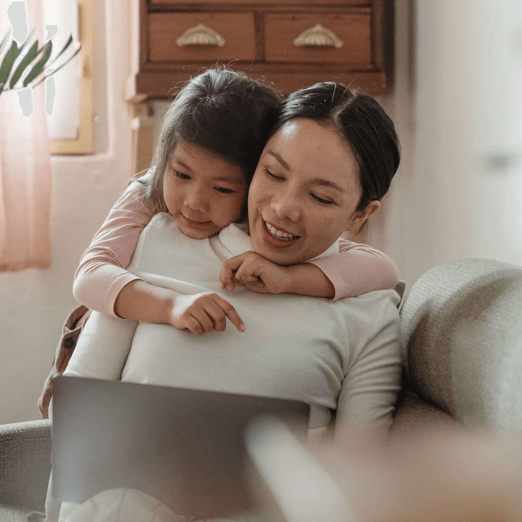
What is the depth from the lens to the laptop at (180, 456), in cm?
125.2
